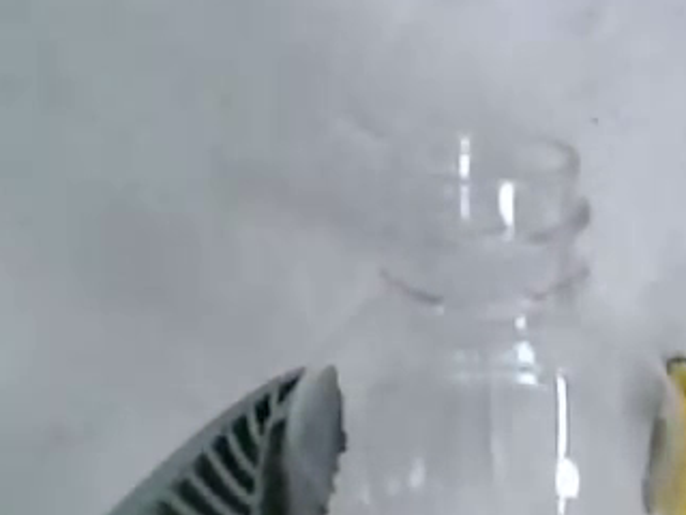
distance from the surface at column 279, row 5 to the surface at column 659, row 131 is roughly 2.6 inches
The z-distance from the camera to the surface at column 69, row 63 is 6.7 inches.
The distance separating the surface at column 266, row 207 and the surface at column 479, row 99 is roughly 1.6 inches.
